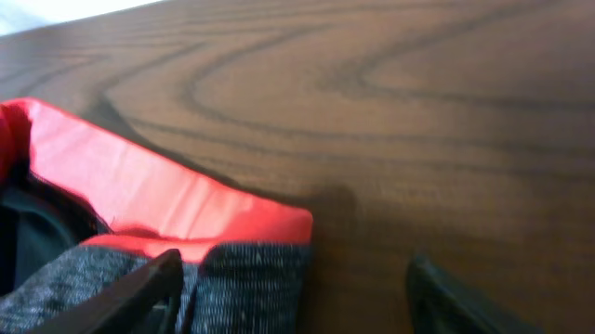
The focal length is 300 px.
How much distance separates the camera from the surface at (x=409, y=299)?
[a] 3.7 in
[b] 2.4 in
a
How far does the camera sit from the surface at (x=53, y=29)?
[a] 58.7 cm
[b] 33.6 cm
b
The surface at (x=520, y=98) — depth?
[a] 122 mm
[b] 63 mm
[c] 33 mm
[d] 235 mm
a
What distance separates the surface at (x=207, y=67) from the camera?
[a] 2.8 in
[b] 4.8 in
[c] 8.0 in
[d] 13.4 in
c
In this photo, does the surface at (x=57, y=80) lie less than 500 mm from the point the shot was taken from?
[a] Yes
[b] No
a
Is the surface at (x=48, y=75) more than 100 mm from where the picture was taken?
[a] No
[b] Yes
b
